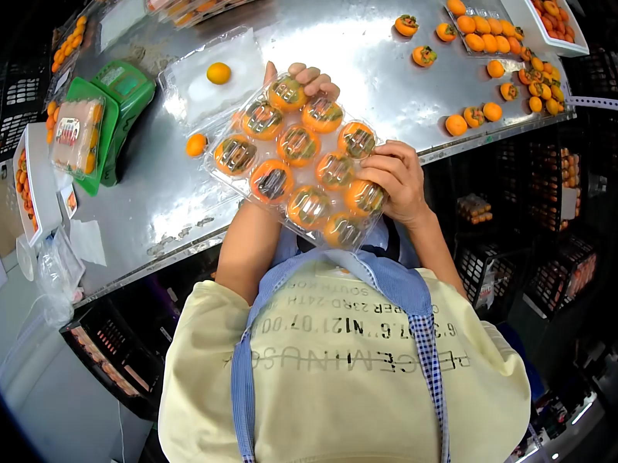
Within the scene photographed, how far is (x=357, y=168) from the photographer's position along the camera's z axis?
287mm

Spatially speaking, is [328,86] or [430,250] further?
[430,250]

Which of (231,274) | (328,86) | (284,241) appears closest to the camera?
(328,86)

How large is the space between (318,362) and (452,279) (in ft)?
0.93

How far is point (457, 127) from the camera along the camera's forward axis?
14.96 inches

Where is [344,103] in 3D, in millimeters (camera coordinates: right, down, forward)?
(66, -251, 413)

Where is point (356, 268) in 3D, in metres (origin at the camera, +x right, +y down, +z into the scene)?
(0.049, 0.039, 0.243)

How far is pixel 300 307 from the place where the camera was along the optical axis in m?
0.20

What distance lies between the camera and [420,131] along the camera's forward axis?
429 mm

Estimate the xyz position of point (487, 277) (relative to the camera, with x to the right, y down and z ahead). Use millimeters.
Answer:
(1001, 264, 1048)

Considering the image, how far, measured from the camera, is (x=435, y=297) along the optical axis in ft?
0.71

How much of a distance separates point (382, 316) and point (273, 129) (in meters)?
0.23

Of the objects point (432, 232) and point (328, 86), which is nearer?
point (328, 86)

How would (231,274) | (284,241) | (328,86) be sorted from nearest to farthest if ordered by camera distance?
(328,86), (231,274), (284,241)

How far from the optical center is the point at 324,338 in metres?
0.18

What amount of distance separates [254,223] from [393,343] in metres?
0.23

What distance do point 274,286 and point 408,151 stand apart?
220 mm

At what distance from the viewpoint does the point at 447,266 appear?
329 mm

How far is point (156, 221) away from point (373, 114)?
21.64 inches

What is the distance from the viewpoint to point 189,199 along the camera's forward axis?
483 millimetres

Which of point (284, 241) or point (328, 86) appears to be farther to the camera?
point (284, 241)

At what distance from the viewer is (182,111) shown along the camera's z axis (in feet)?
1.39

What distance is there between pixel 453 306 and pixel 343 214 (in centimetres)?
17.4
